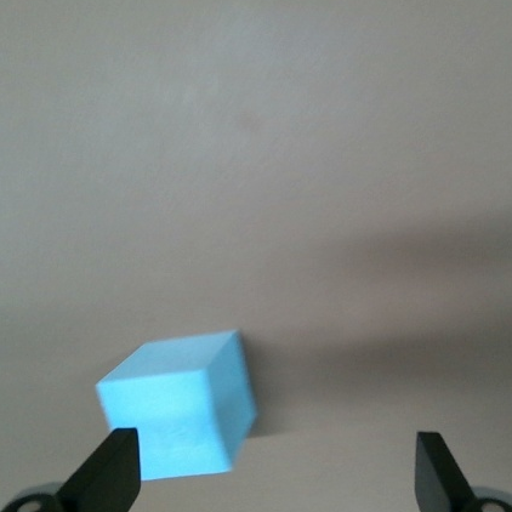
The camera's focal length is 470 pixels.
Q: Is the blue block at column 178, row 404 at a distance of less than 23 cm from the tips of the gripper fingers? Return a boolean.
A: True
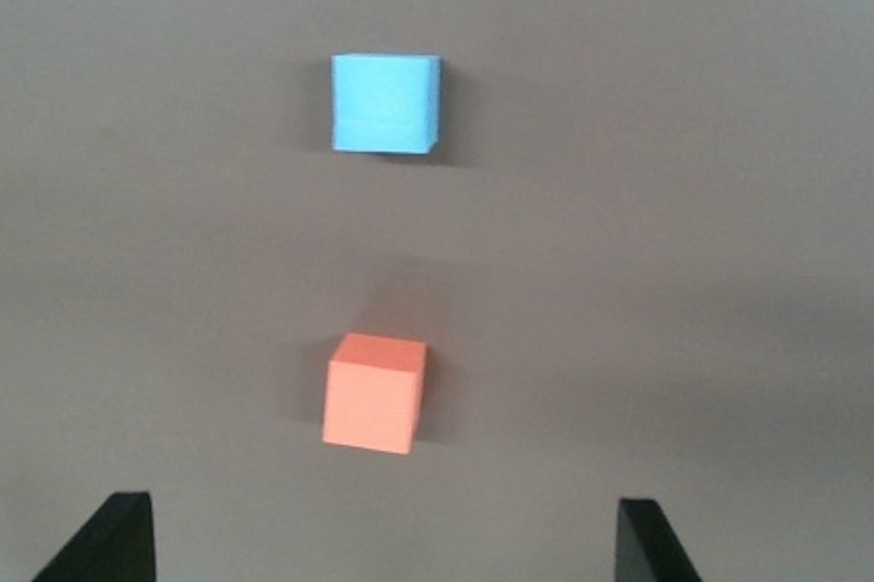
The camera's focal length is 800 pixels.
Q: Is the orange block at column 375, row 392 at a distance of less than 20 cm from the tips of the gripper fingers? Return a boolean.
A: False
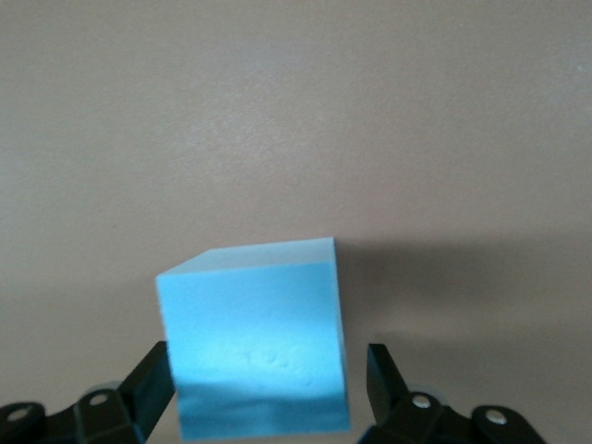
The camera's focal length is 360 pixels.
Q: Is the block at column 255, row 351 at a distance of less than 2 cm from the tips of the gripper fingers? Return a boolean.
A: False
